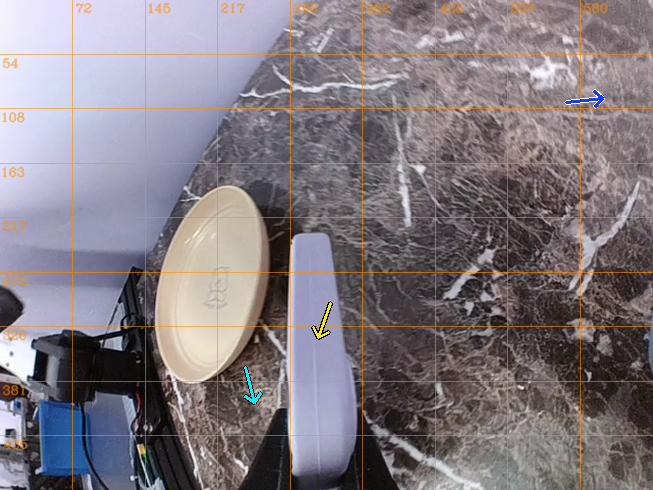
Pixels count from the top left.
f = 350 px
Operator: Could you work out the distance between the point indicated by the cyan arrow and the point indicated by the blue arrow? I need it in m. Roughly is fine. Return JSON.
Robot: {"estimate_m": 0.33}
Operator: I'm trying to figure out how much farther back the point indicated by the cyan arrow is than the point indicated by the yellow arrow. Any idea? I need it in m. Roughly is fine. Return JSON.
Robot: {"estimate_m": 0.19}
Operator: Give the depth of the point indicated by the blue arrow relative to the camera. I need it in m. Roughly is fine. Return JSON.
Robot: {"estimate_m": 0.15}
